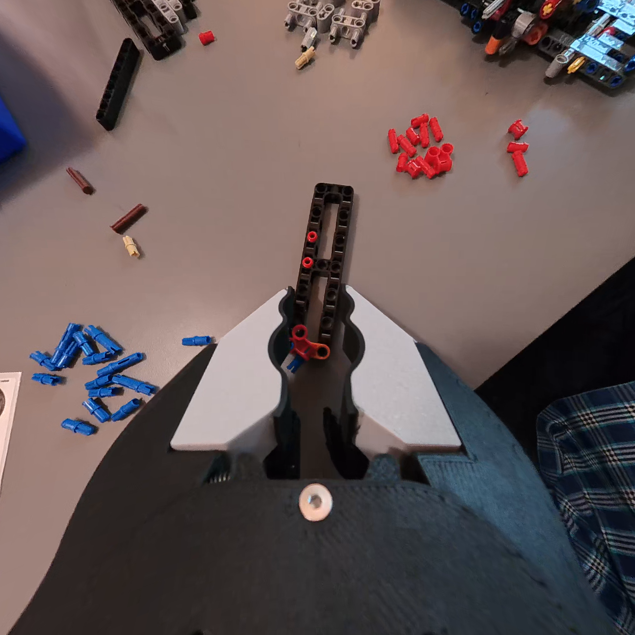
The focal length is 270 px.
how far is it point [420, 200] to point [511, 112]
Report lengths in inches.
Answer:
It comes to 3.4 inches.
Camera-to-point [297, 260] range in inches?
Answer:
Depth: 6.3 inches.
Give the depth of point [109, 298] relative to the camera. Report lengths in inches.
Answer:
Around 6.4 inches.
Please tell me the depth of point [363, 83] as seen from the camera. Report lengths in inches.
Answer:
The depth is 7.2 inches.
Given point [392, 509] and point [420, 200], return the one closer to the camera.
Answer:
Pretty sure it's point [392, 509].
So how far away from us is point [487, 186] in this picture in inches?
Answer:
Point [487, 186] sits about 6.4 inches away.
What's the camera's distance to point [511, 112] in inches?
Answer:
About 6.7 inches.
